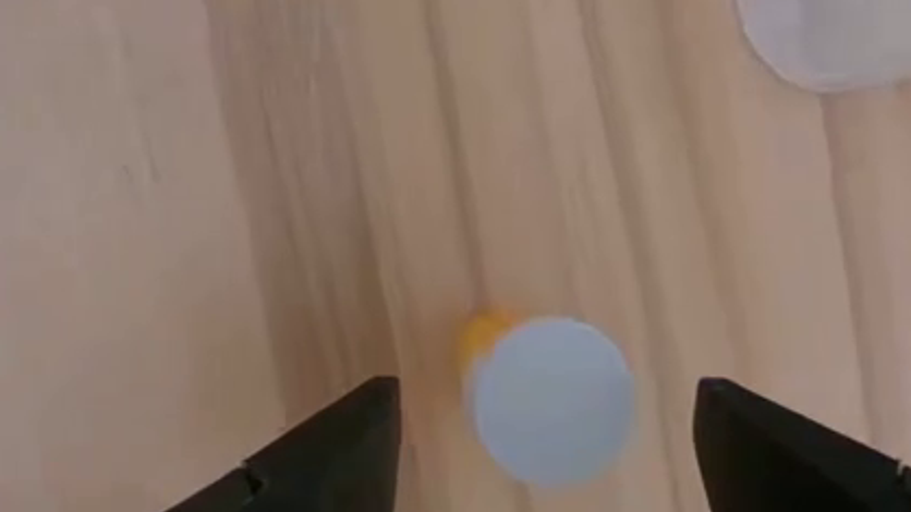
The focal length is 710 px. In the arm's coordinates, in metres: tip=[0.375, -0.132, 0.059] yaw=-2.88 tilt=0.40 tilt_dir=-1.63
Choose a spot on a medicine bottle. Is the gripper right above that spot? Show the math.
Medicine bottle: at (550, 399)
Going straight down, the gripper lands at: (557, 402)
Gap right in the image ≈ -0.002 m
Gap up in the image ≈ 0.001 m
Image right, in the arm's axes = (cos(yaw), sin(yaw)) = (cos(-2.88), sin(-2.88)) = (-0.966, -0.259)
Image up, in the arm's axes = (-sin(yaw), cos(yaw)) = (0.259, -0.966)
Move = gap right × image right + gap up × image up = -0.002 × (-0.966, -0.259) + 0.001 × (0.259, -0.966) = (0.002, 0.000) m
New position = tip + move = (0.375, -0.132) + (0.002, 0.000) = (0.377, -0.132) m
Distance to move = √(0.002² + 0.000²) = 0.002 m
Lined up (within 0.02 m)? 0.002 < 0.02, so yes
